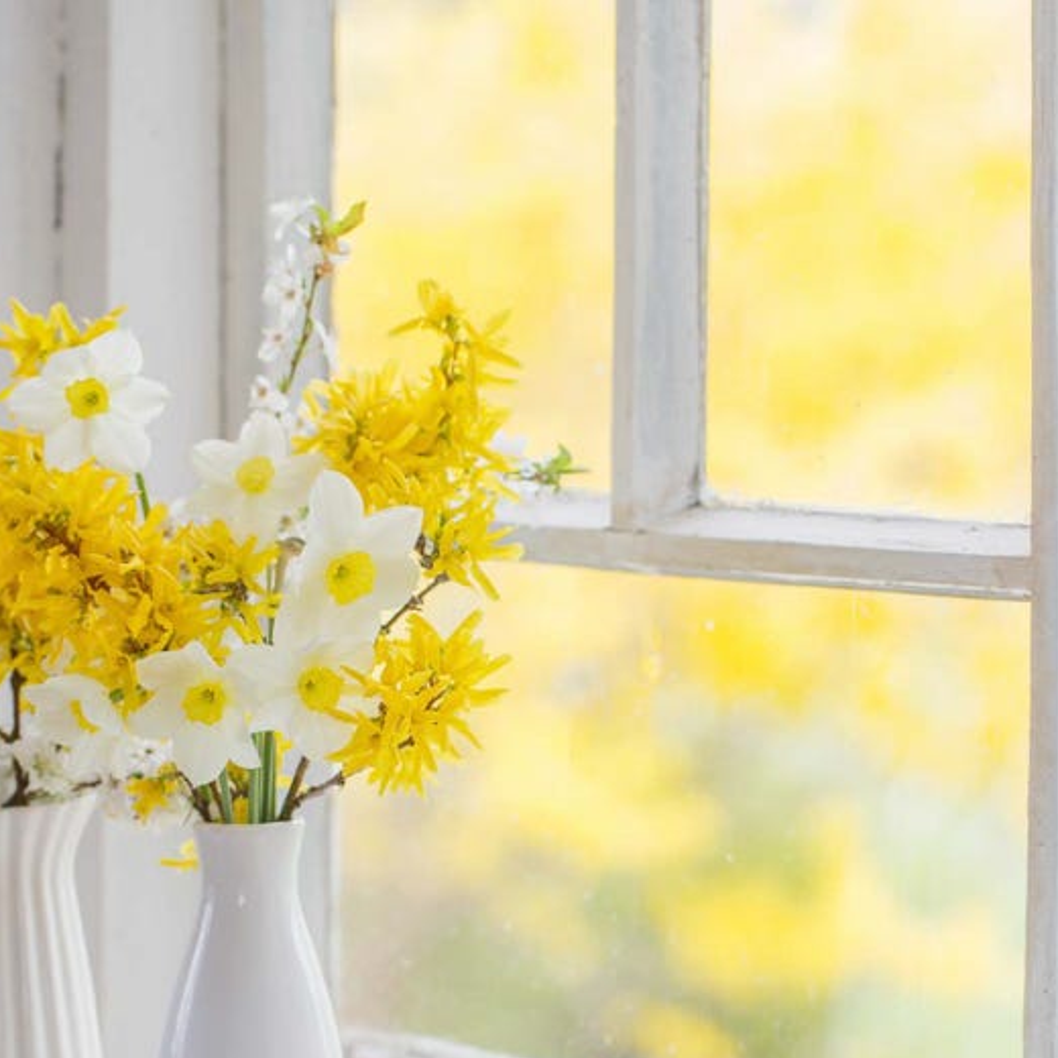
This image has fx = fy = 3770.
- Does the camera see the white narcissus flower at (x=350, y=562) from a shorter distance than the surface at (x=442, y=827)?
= Yep
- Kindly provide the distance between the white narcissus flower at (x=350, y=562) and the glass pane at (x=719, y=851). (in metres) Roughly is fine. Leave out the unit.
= 0.3
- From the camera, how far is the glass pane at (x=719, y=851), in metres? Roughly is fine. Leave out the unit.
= 1.8
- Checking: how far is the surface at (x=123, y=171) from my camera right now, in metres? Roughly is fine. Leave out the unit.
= 1.8
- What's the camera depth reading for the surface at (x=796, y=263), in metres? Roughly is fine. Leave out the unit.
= 1.7
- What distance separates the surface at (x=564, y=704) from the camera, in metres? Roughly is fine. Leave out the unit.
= 1.8
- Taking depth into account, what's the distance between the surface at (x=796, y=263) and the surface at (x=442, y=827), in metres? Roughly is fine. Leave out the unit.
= 0.3
